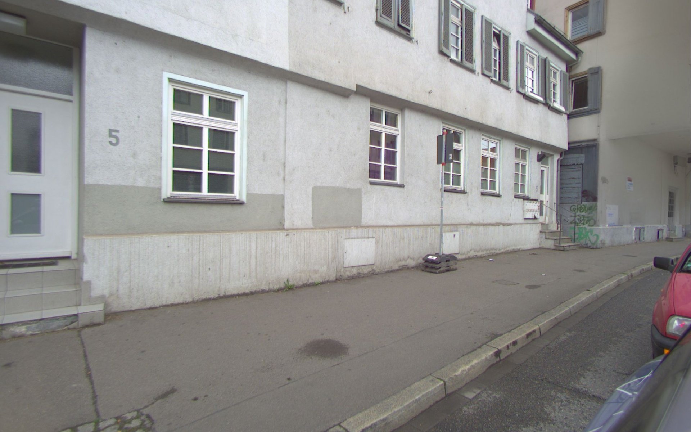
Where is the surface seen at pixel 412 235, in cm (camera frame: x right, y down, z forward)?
(162, 52, 803)

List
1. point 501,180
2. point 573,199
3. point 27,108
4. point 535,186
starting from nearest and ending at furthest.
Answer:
point 27,108
point 501,180
point 535,186
point 573,199

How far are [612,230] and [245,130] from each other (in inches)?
558

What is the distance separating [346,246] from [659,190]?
17037mm

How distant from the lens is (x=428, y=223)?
8462 millimetres

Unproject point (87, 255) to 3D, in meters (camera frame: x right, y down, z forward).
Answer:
(-2.95, 0.49, 4.16)

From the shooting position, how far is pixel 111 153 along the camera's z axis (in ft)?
14.7

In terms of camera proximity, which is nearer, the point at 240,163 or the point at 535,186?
the point at 240,163

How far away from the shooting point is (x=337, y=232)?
658 cm

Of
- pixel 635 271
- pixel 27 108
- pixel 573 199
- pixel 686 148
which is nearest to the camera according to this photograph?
pixel 27 108

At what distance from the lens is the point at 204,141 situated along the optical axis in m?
5.27

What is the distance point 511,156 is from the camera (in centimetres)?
1124

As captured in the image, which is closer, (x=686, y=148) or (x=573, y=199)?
(x=573, y=199)

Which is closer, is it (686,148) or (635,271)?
(635,271)

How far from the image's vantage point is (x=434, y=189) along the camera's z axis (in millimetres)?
8715

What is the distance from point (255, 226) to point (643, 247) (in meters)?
14.3

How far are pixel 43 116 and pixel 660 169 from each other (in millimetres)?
21595

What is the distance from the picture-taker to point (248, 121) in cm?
563

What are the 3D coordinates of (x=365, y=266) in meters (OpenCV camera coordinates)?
(0.48, 1.05, 7.07)

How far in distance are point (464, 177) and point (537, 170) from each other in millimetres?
4514

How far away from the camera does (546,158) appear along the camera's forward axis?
1359 cm

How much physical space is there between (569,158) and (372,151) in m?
10.5

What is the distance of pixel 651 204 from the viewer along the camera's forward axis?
49.4 feet
